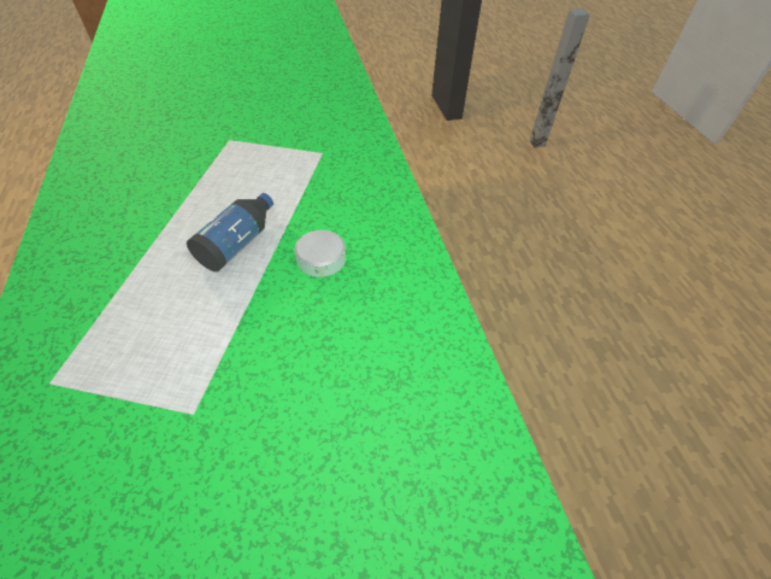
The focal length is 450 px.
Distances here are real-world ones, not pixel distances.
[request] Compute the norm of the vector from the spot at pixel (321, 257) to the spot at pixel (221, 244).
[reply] roughly 16 cm
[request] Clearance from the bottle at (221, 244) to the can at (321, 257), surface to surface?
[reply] roughly 7 cm
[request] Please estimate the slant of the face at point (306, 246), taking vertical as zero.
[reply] roughly 90°
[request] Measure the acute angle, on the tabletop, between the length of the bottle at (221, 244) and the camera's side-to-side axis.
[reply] roughly 60°
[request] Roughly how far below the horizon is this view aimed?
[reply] roughly 51°
